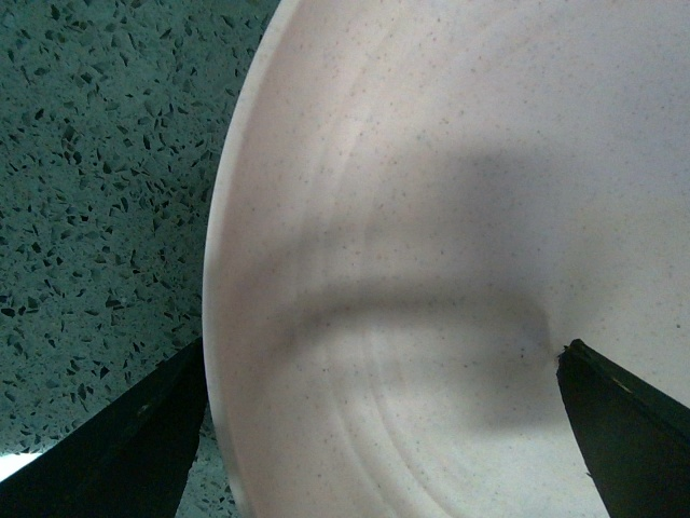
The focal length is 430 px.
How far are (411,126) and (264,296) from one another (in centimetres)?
5.1

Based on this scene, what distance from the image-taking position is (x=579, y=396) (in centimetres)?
9.4

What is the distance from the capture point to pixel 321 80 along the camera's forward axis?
0.091 meters

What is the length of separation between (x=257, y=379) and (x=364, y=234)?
0.040m

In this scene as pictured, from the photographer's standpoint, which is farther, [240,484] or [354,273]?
[354,273]

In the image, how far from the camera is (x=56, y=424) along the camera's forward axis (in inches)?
3.85

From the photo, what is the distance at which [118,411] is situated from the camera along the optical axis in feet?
0.236

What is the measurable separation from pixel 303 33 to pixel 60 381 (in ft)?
0.299

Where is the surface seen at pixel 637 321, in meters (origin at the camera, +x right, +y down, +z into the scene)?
(0.074, 0.014, 0.108)

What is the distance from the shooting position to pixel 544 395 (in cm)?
10.7

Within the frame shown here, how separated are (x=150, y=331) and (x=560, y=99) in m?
0.111

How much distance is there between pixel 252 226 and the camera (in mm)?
89

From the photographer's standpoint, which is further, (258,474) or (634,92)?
(634,92)

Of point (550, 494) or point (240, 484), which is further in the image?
point (550, 494)

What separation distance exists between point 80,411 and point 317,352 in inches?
2.21

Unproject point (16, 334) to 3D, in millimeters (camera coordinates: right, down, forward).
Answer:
(-74, 15, 96)

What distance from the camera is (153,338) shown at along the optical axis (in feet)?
0.323

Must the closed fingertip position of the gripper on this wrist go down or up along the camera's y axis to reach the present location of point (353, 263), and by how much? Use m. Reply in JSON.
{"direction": "up", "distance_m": 0.022}

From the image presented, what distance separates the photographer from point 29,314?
96 mm

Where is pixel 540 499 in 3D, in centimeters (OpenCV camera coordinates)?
(5.0, 6.0, 10.9)

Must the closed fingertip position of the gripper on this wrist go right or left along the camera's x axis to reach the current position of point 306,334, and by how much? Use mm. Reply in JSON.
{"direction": "left", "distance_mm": 18}

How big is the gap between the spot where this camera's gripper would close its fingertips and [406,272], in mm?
21

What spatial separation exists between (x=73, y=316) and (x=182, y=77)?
5.9 centimetres

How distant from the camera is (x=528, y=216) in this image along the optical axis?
0.104 metres

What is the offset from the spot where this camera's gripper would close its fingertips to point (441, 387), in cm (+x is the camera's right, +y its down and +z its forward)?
(1.5, 0.8, 0.3)
